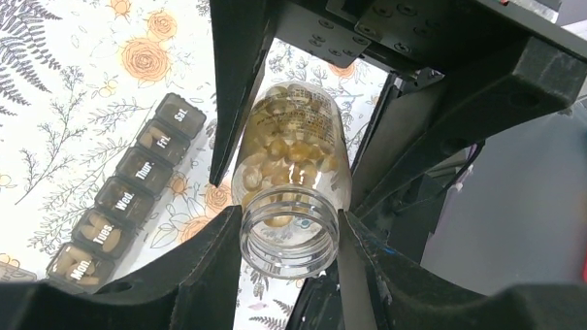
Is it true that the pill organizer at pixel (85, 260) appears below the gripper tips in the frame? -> yes
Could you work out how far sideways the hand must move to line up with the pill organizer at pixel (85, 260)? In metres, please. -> 0.149 m to the left
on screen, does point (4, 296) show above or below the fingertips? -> below
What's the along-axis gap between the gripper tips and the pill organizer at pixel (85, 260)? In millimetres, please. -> roughly 43 mm
